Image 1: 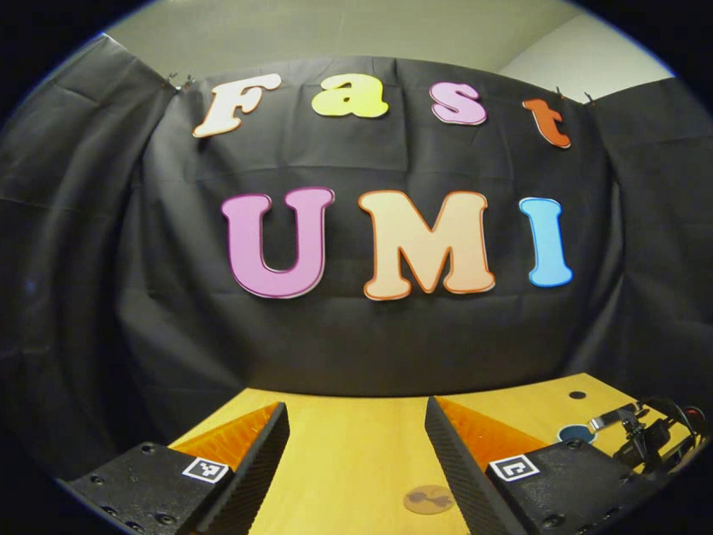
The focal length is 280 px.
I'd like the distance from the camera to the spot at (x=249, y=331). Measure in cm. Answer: 67.9
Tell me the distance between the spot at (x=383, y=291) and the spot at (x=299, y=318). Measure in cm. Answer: 23.0
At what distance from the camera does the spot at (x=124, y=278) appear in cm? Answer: 63.2
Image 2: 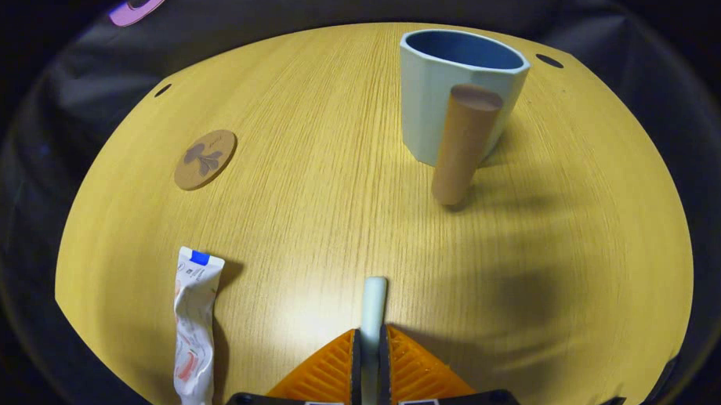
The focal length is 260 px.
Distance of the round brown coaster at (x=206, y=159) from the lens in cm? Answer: 22.8
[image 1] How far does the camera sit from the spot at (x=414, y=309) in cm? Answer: 67.6
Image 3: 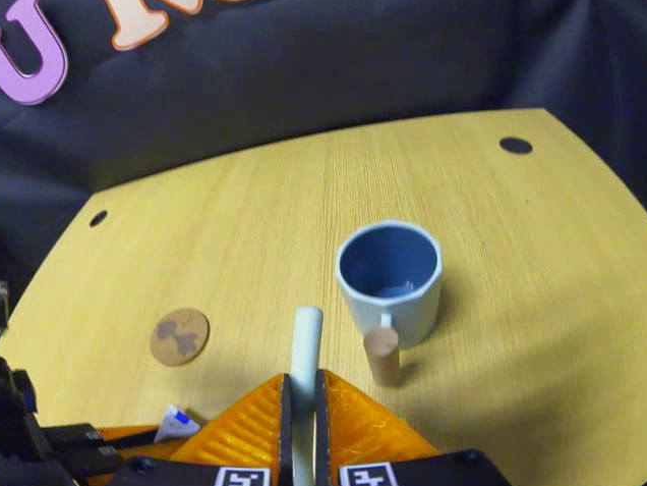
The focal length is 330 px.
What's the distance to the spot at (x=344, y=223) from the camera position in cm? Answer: 42.7
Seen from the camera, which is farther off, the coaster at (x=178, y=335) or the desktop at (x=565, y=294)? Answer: coaster
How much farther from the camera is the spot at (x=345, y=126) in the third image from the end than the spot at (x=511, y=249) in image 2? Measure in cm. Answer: 57.3
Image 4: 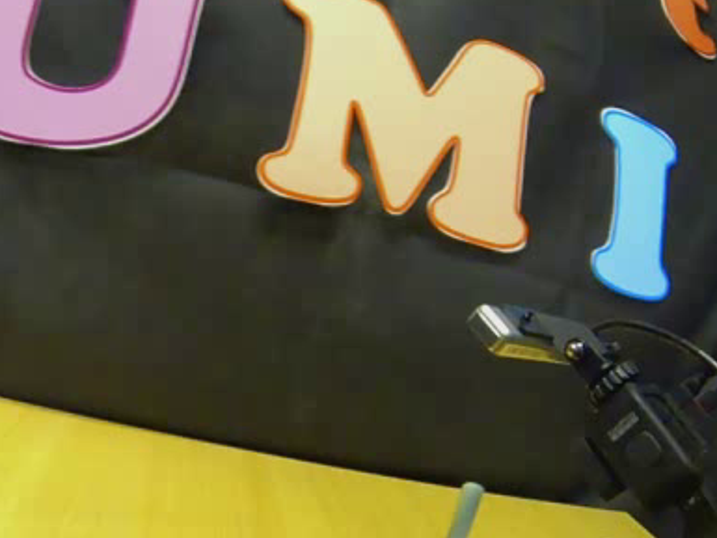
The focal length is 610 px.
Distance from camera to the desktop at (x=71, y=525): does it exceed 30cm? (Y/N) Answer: Y
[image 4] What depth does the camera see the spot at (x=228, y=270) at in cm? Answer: 64.0
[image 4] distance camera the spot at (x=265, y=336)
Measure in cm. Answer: 67.1
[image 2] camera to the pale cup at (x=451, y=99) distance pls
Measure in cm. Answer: 8.9
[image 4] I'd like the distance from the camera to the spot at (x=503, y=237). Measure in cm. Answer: 75.9
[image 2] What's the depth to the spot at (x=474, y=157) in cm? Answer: 11.1
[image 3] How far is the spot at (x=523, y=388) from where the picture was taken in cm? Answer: 21.8
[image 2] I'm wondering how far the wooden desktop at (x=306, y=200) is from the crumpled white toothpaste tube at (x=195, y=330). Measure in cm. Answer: 14.1
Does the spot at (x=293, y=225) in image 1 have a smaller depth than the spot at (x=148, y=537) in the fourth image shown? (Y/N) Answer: N
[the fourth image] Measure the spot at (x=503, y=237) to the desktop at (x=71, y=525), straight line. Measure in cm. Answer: 62.0
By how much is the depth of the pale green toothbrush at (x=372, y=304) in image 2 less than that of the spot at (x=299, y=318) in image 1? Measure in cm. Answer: 54.1
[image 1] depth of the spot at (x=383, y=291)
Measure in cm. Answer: 67.6
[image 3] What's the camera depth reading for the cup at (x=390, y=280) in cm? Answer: 31.5
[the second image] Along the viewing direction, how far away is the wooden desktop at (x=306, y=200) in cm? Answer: 18.8
